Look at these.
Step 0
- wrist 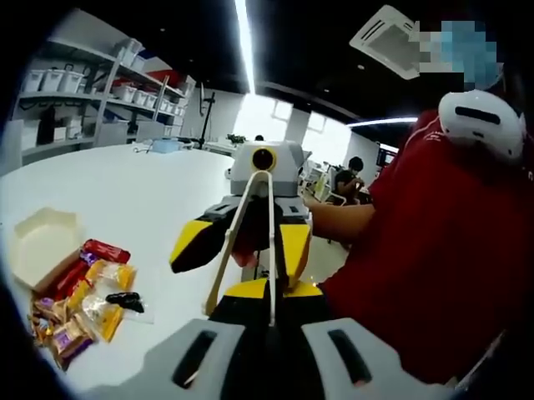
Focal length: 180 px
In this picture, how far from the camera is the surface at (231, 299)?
about 8.2 centimeters
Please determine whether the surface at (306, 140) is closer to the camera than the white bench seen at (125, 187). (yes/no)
no
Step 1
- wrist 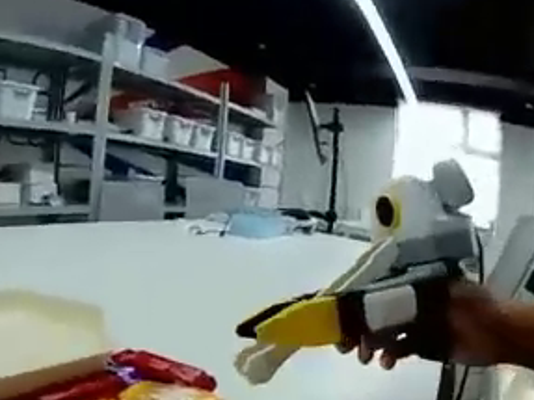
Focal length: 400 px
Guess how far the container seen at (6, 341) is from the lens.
about 29.7 centimeters
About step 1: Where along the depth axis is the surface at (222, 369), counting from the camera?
about 35.0 centimeters
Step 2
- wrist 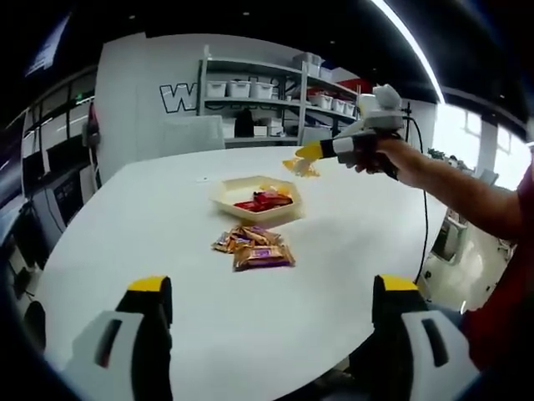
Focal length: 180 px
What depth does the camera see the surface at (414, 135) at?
about 359.4 centimeters
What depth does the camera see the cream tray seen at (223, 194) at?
about 43.6 centimeters
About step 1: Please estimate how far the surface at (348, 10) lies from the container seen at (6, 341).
about 406.5 centimeters
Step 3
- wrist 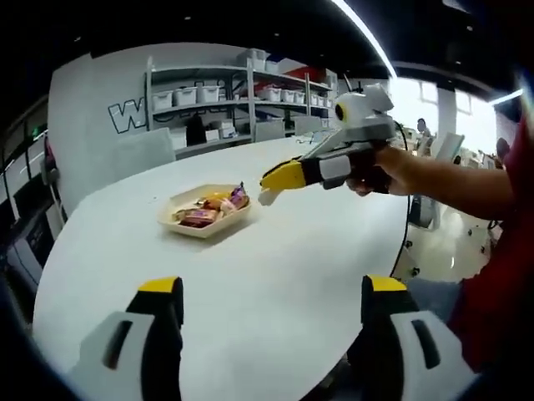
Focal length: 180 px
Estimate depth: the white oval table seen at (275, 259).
about 25.3 centimeters
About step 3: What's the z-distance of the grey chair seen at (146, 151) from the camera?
about 90.8 centimeters
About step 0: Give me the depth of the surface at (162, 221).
about 33.4 centimeters
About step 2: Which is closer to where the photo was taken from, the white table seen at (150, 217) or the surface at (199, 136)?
the white table seen at (150, 217)
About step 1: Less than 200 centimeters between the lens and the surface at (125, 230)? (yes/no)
yes
